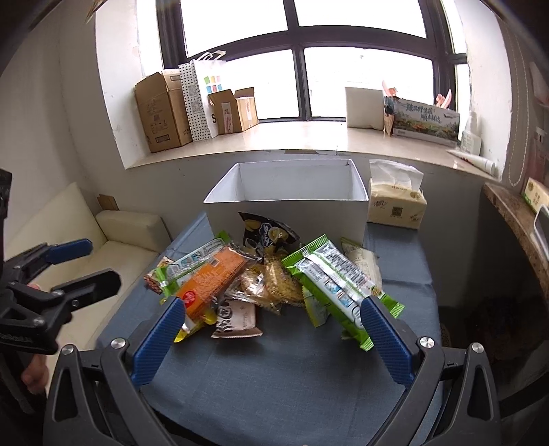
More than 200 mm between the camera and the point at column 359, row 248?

yes

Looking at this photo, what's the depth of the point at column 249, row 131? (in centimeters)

85.3 cm

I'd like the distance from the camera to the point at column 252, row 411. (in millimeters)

196 mm

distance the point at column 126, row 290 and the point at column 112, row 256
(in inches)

13.2 in

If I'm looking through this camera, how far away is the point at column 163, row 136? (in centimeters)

83.3 cm

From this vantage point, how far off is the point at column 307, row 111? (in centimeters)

91.8 cm

